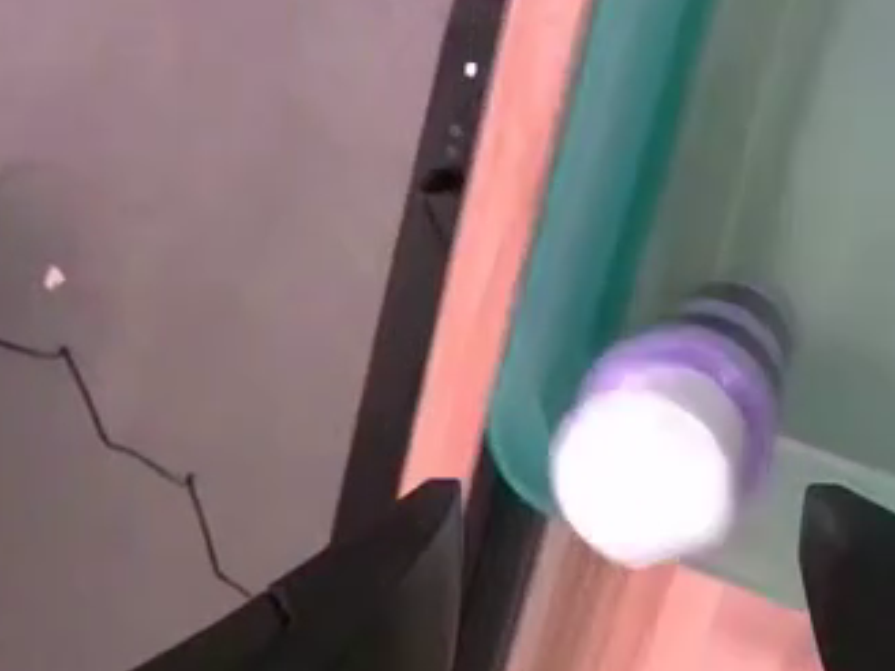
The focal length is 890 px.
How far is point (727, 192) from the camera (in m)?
0.207
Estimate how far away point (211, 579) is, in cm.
141.5
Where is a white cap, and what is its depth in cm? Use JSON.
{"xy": [648, 437], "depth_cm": 12.6}
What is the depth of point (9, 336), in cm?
142.0
